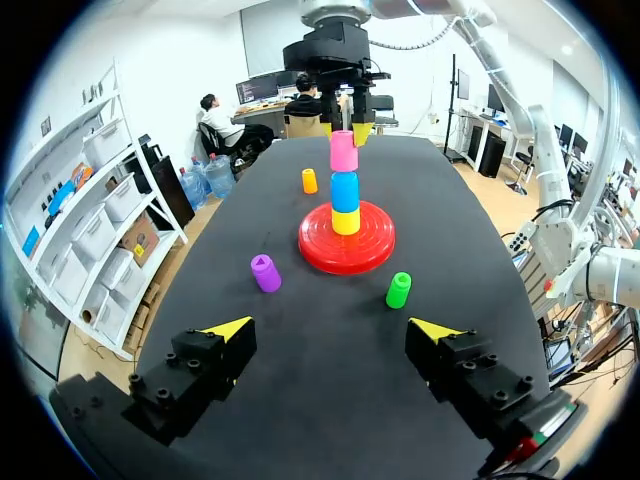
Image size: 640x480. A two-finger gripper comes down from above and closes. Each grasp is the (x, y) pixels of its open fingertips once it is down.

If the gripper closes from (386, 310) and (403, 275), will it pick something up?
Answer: Yes

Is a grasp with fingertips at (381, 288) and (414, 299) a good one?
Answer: Yes

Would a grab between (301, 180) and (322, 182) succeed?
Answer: Yes

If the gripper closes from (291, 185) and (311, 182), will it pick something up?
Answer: No

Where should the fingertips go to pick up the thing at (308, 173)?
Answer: [[299, 184], [320, 181]]

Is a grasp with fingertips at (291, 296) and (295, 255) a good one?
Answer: No

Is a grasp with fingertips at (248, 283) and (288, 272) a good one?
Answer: Yes

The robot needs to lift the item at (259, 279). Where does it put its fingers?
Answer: [[252, 284], [283, 268]]

